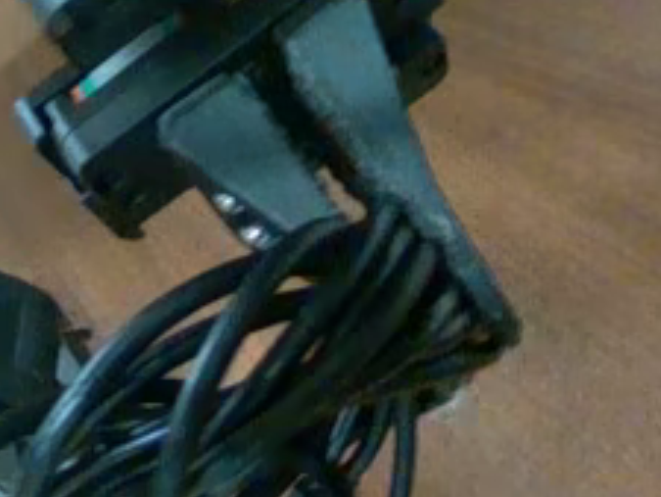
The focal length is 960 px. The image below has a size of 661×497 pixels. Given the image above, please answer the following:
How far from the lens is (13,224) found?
0.77 metres

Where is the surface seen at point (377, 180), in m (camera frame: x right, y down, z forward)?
(0.009, -0.014, 0.203)

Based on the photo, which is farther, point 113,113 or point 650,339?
point 650,339

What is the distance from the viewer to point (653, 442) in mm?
451

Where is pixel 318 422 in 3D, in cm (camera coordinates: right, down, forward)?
(-0.3, 3.3, 18.8)

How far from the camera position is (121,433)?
0.17 metres

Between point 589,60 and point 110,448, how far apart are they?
1.648 ft

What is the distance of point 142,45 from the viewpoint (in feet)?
0.70

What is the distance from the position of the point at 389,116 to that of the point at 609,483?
0.29 metres

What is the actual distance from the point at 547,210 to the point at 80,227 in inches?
13.80

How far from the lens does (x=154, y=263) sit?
65.9cm

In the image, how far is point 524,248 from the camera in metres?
0.54

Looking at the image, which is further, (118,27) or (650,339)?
(650,339)

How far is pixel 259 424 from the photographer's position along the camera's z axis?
18.0cm

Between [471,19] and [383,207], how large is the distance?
0.52m

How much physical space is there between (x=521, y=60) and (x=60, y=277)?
1.152 ft

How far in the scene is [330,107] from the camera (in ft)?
0.67

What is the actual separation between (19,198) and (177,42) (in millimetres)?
620

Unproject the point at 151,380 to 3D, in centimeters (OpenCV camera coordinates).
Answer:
(-3.4, 2.5, 18.0)

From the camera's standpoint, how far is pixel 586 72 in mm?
607
